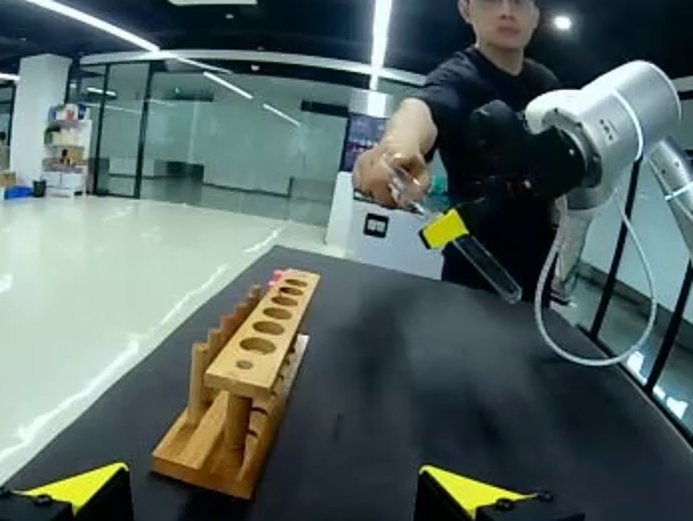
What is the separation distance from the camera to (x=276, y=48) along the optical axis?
521.2 cm

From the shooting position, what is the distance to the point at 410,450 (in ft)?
1.029

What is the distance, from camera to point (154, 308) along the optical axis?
2.400 meters

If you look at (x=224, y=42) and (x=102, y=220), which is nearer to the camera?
(x=102, y=220)

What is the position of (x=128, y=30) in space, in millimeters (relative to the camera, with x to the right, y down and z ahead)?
(-2645, -3111, 4345)

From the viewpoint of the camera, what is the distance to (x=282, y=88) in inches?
218.50

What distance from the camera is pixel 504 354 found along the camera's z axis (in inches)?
23.03

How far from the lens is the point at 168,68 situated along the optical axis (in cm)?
542.7

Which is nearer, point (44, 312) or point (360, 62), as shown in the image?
point (44, 312)

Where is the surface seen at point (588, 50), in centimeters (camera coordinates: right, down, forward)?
(234.1, -205.9, 317.4)

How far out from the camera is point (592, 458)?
1.107ft

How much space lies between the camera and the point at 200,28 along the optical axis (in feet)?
15.060

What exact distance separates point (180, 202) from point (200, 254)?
2.504 meters

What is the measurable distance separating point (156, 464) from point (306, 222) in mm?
5381

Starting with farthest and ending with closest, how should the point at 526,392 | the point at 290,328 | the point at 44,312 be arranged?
the point at 44,312
the point at 526,392
the point at 290,328

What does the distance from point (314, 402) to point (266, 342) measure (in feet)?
0.397

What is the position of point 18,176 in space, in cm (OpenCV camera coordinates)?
(-517.5, -158.9, 521.4)

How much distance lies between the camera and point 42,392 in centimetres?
133.6

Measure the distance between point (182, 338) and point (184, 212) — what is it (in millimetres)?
5342

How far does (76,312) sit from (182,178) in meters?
3.962

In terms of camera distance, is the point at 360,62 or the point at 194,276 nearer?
the point at 194,276

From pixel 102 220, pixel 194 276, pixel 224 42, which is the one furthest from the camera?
pixel 224 42

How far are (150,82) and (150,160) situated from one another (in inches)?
48.70
